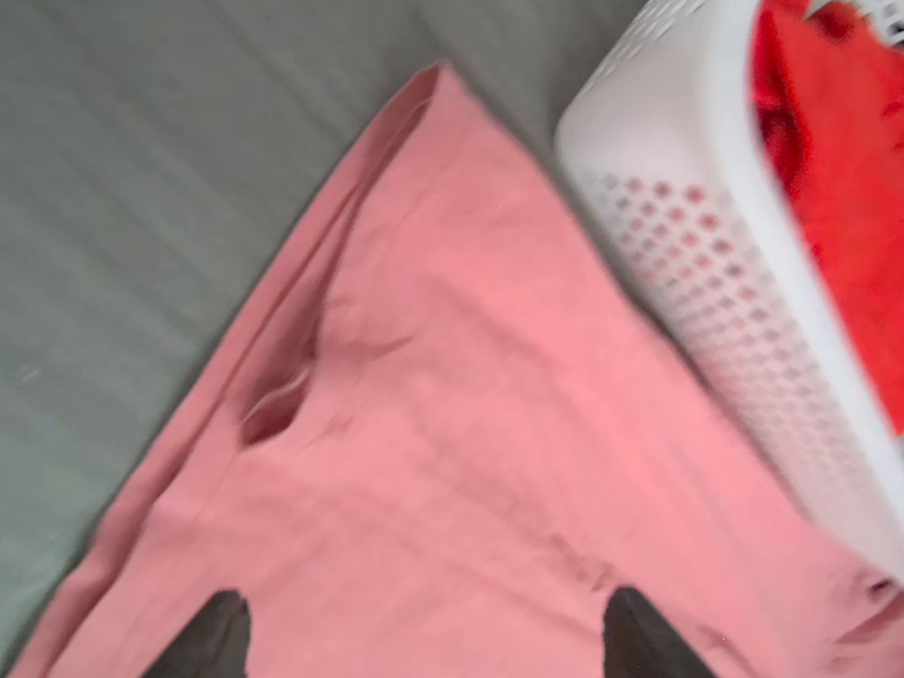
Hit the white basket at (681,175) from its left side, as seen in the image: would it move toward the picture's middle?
No.

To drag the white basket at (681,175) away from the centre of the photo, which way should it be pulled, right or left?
Right.

